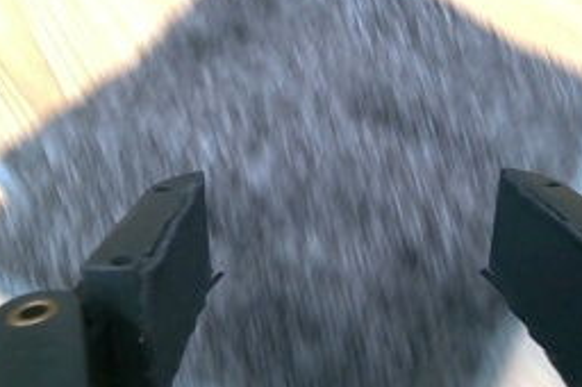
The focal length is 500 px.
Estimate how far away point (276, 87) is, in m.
0.184
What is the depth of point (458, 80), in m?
0.185
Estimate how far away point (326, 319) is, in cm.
12.8
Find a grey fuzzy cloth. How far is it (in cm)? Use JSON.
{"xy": [348, 105], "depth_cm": 17.9}
